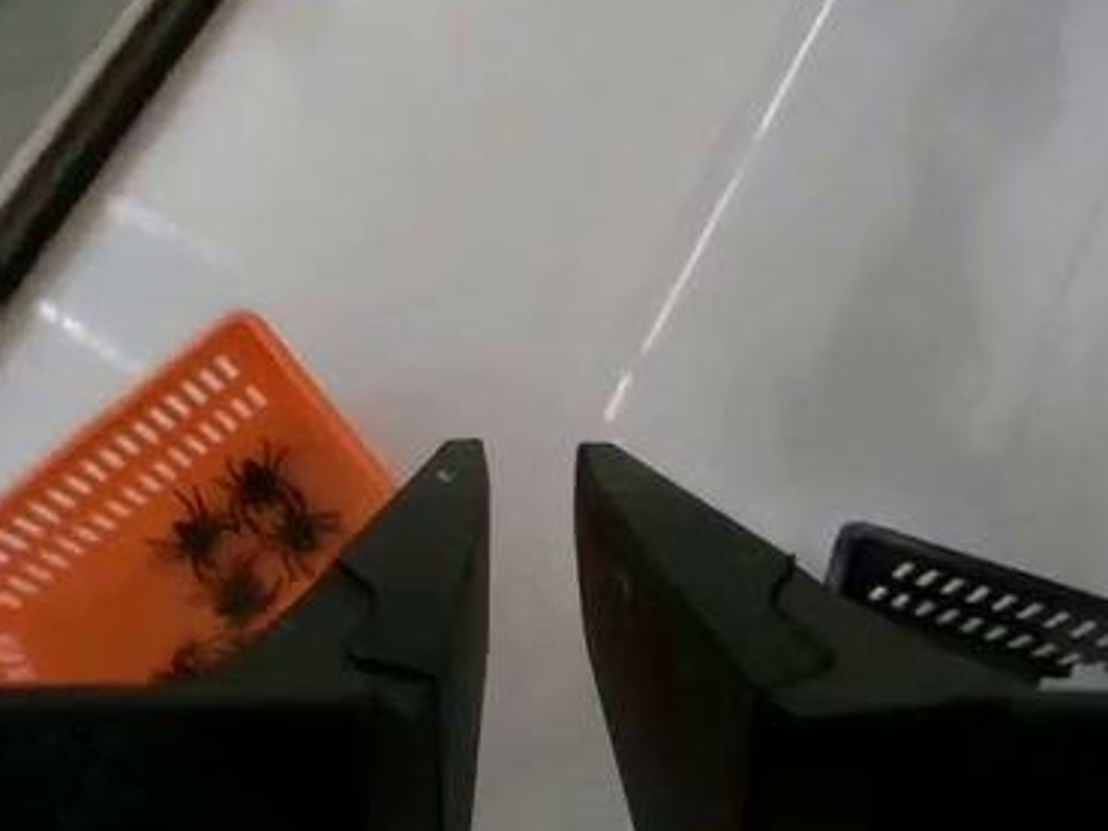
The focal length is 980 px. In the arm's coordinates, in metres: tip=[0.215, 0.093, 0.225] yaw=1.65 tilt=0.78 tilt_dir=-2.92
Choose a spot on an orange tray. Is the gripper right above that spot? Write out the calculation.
Orange tray: at (79, 574)
Where the gripper would land: (580, 659)
Offset right in the picture ≈ -0.178 m
Offset up in the picture ≈ 0.030 m
Picture right, in the arm's axes = (cos(yaw), sin(yaw)) = (cos(1.65), sin(1.65)) = (-0.079, 0.997)
Picture up, in the arm's axes = (-sin(yaw), cos(yaw)) = (-0.997, -0.079)
Move = offset right × picture right + offset up × picture up = -0.178 × (-0.079, 0.997) + 0.030 × (-0.997, -0.079) = (-0.016, -0.180) m
Target = tip + move = (0.215, 0.093) + (-0.016, -0.180) = (0.199, -0.087) m
Distance to move = √((-0.016)² + (-0.180)²) = 0.181 m
Lined up (within 0.02 m)? 0.181 ≥ 0.02, so no
